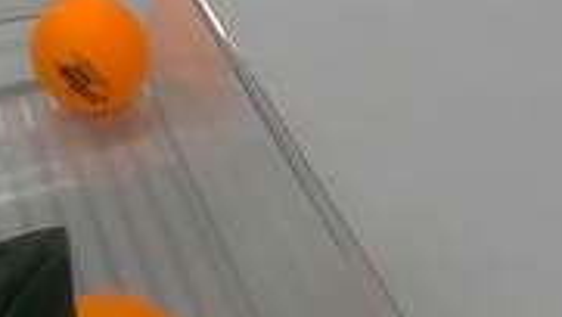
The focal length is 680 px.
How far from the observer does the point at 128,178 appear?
23.1cm

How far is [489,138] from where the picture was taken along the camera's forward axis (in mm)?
265

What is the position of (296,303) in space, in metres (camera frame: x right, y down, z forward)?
(0.005, 0.045, 0.206)

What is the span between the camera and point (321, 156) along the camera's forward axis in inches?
9.78

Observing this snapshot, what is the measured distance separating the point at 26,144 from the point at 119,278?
6.5cm

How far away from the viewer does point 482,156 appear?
0.26 metres

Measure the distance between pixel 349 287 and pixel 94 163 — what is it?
0.319ft

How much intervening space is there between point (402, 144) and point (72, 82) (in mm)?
120

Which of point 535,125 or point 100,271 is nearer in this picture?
point 100,271

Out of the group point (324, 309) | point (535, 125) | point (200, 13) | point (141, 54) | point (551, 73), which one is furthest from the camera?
point (551, 73)

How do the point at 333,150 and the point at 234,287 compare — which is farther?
the point at 333,150

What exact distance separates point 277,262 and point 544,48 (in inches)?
6.73

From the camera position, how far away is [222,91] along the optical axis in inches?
10.46

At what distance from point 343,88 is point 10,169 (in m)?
0.13

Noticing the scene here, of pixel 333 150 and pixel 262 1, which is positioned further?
pixel 262 1

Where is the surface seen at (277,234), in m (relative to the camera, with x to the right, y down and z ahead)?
(-0.001, 0.026, 0.223)

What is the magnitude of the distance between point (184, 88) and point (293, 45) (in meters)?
0.05

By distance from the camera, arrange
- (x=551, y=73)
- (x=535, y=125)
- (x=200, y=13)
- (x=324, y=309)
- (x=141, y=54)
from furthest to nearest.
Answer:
(x=551, y=73) > (x=535, y=125) > (x=141, y=54) > (x=324, y=309) > (x=200, y=13)

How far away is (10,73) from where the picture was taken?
25.8cm

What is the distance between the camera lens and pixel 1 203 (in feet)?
0.72

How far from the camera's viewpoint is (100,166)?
0.23 meters

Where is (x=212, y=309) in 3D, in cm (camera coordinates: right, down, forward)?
(-2.1, 4.6, 20.1)

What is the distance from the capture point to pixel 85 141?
9.44 inches
